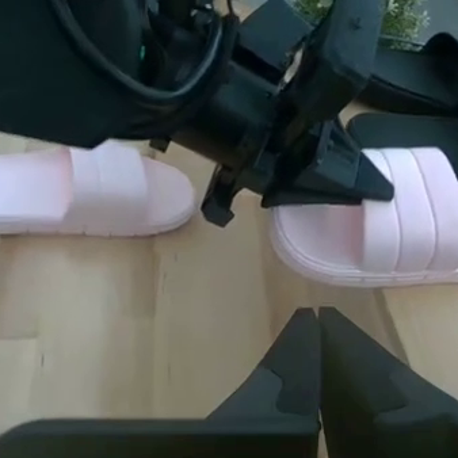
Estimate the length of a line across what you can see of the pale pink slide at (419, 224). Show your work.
True size ≈ 9.7 cm
Edges: (417, 148), (421, 284)
Apparent size = √((421 − 417)² + (284 − 148)²) = 136 px
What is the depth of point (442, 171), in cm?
30.7
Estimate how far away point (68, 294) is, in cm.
39.4
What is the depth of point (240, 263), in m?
0.470
